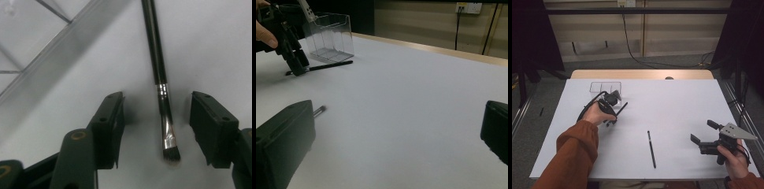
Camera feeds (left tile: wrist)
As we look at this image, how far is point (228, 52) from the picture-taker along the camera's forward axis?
99 mm

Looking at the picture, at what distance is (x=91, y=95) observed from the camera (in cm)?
10.9

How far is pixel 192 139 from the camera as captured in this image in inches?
4.23

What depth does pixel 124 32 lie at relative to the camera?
4.03 inches

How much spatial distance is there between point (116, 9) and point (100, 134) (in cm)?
7.4

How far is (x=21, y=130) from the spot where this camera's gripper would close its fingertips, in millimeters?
88

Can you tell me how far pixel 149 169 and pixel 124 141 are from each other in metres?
0.026

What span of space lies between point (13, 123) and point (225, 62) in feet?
0.456

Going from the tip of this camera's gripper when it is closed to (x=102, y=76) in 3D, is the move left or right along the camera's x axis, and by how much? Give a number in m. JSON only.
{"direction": "left", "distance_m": 0.034}

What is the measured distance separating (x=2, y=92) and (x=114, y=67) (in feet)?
0.232

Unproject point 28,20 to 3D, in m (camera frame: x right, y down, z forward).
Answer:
(-0.056, -0.043, 0.105)

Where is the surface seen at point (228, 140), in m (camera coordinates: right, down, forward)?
(0.041, 0.019, 0.065)

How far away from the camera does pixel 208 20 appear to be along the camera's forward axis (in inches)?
3.83

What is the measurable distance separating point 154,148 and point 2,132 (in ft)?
0.325

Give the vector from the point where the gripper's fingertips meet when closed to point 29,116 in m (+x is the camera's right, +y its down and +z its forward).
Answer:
(-0.081, 0.007, 0.002)

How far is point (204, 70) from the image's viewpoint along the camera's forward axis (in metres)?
0.101

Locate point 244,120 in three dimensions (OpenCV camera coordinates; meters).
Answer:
(0.076, 0.017, 0.103)

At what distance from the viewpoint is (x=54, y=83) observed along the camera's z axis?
110 millimetres

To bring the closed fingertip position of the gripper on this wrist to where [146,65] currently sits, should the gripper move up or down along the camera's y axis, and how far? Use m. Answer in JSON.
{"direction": "up", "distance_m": 0.025}

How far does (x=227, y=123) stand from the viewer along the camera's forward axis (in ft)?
0.205

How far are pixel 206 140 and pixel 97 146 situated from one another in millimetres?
48

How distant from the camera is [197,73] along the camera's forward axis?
0.102 meters
